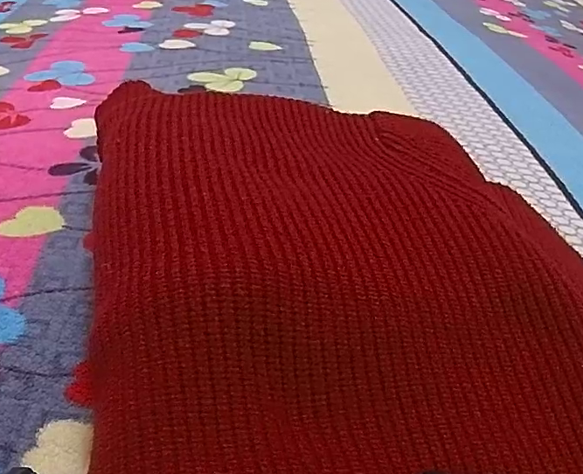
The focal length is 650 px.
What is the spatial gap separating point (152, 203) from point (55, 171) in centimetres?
21.8

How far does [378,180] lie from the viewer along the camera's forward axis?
1.066 ft

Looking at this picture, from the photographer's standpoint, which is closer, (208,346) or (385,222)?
(208,346)

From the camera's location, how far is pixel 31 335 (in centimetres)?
31.9

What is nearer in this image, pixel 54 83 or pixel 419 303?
pixel 419 303

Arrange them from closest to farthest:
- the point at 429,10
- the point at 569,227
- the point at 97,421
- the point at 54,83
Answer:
the point at 97,421 → the point at 569,227 → the point at 54,83 → the point at 429,10

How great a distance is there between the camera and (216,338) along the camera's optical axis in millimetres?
228

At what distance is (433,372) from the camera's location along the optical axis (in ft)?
0.76

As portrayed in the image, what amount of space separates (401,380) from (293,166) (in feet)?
0.46

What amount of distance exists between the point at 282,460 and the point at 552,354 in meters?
0.12

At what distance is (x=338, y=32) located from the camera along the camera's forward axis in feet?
2.88

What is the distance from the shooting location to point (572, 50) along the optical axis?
110.3 cm

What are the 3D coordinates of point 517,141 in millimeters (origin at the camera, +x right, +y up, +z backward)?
(233, 103, -642)

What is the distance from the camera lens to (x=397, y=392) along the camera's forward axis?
223mm

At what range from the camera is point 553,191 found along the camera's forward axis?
55.3 cm

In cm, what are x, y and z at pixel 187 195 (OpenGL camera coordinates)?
(-4.7, 1.9, -29.6)

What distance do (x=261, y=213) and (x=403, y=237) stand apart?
63 millimetres

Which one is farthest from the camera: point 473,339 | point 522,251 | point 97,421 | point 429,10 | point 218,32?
point 429,10

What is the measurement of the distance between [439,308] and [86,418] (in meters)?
0.16

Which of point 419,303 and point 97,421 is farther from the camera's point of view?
point 419,303

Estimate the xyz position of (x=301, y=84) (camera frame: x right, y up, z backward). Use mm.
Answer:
(13, 162, -680)

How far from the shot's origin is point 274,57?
2.469ft

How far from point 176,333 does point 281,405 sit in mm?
46
